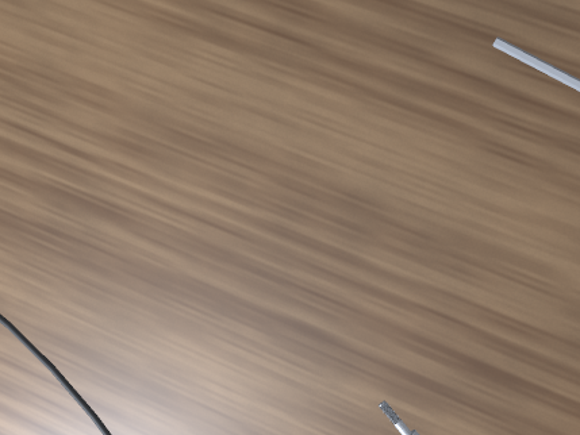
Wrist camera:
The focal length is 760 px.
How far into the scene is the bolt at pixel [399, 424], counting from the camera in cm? 31.7
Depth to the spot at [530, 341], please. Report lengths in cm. 30.6
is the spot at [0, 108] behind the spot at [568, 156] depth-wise Yes.
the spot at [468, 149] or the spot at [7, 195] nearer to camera spot at [468, 149]
